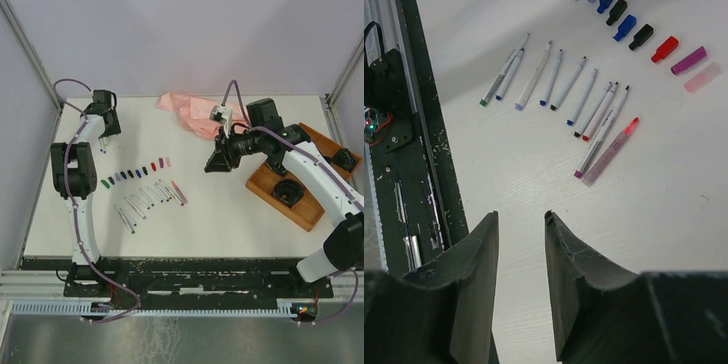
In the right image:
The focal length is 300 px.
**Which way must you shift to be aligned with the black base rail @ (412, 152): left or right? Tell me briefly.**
Confirmed: left.

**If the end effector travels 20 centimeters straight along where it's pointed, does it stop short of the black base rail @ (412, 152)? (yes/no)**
yes

